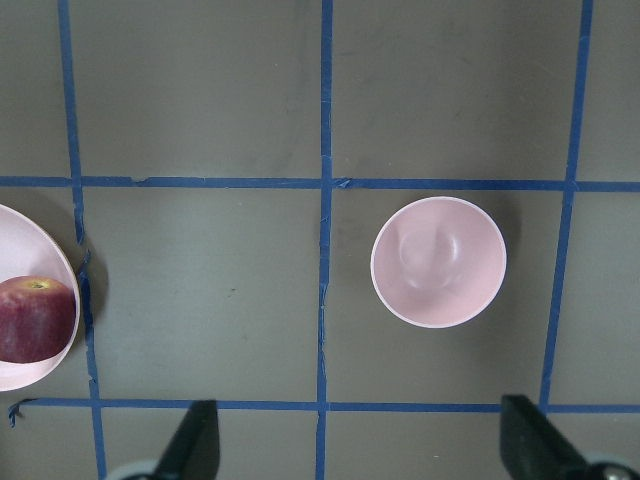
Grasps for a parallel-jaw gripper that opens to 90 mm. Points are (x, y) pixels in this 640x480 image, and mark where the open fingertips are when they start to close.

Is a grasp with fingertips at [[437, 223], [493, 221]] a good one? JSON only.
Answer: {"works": false, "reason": "slips"}

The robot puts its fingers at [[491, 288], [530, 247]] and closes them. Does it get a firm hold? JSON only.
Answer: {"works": false, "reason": "finger_hits_object"}

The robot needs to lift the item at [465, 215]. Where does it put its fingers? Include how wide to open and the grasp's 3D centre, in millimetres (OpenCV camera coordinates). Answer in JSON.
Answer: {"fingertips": [[444, 242], [485, 202]], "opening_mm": 51, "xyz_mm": [132, -18, 426]}

